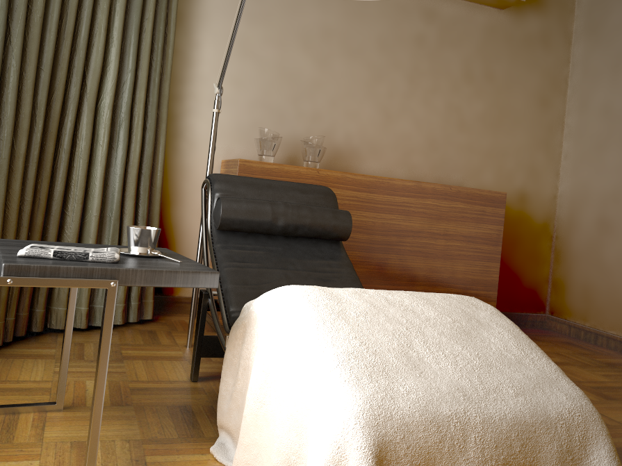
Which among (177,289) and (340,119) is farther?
(340,119)

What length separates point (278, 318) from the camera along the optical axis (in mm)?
1479

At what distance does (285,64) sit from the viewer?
3.62 metres

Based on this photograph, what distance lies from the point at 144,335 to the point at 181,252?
0.65 metres

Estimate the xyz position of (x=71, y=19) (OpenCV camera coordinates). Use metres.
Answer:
(-1.04, -0.92, 2.56)

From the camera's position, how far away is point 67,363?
1.94 metres

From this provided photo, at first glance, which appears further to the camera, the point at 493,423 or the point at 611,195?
the point at 611,195

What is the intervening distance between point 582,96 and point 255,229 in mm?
2951

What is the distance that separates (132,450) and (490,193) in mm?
2637

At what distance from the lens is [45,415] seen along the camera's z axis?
1.89 metres

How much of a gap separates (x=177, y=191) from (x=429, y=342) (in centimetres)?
235

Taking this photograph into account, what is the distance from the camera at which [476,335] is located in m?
1.49

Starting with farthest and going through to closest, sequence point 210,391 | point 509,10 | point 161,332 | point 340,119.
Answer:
point 509,10 > point 340,119 > point 161,332 > point 210,391

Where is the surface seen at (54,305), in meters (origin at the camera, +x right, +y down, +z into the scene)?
(-1.16, 0.33, 2.81)

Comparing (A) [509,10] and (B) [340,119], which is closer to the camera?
(B) [340,119]

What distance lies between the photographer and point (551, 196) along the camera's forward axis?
4.40 meters

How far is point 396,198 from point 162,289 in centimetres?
141

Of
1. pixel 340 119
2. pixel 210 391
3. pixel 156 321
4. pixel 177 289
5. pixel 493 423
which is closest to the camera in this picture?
pixel 493 423

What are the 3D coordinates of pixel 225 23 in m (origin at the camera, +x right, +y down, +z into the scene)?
(-0.50, -1.21, 3.47)

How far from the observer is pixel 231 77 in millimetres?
3509

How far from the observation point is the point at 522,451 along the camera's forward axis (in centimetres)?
123

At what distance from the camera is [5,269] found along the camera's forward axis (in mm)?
1368

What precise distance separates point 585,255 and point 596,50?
4.62 feet
